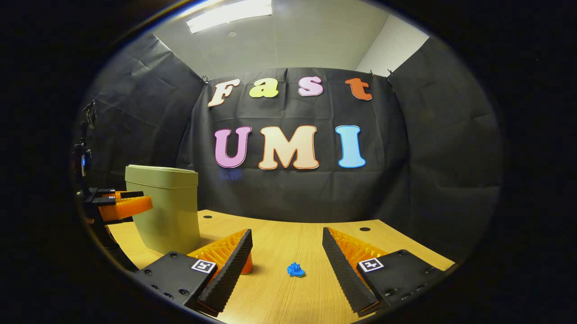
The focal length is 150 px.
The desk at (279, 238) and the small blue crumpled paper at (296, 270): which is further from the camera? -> the desk
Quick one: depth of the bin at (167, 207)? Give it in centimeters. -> 26.0 cm
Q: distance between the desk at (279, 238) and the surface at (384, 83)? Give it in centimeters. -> 148.1 cm
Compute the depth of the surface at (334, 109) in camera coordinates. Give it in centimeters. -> 83.9 cm
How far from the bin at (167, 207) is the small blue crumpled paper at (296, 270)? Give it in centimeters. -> 36.4 cm
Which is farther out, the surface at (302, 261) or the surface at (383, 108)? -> the surface at (383, 108)
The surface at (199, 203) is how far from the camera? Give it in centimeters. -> 92.4 cm
